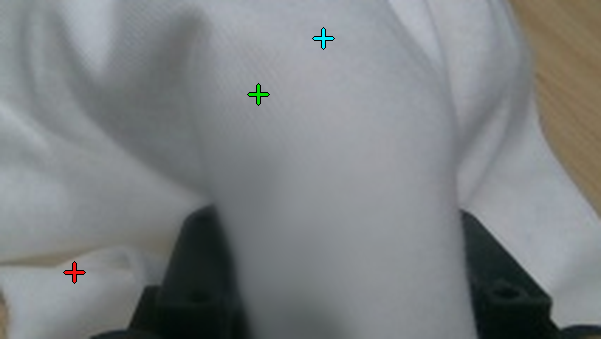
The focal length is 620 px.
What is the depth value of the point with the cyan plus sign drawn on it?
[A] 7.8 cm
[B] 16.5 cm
A
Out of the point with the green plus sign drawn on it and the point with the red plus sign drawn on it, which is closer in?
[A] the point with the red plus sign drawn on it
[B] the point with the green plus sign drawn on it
B
